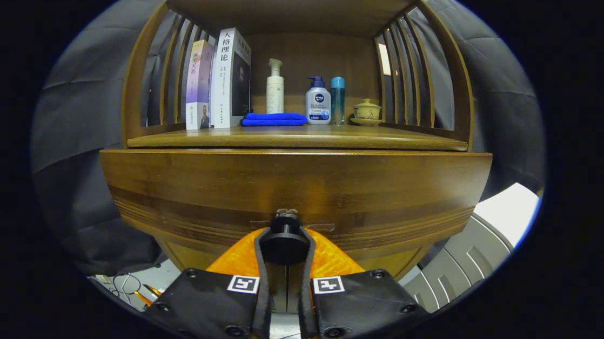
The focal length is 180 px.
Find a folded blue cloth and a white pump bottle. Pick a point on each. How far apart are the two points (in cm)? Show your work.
Folded blue cloth: at (274, 117), depth ≈ 36.1 cm
White pump bottle: at (275, 88), depth ≈ 39.5 cm
Difference across the image ≈ 9.5 cm
Depth difference = 39.5 - 36.1 = 3.4 cm
Total distance = √(difference across the image² + depth difference²) = √(9.5² + 3.4²) = 10.1 cm
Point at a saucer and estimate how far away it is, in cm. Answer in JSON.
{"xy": [366, 122], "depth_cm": 41.9}
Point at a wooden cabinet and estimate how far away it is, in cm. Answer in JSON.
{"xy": [296, 185], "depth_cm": 14.4}
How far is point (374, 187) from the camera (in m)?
0.143
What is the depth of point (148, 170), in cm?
14.9
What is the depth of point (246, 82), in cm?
41.0
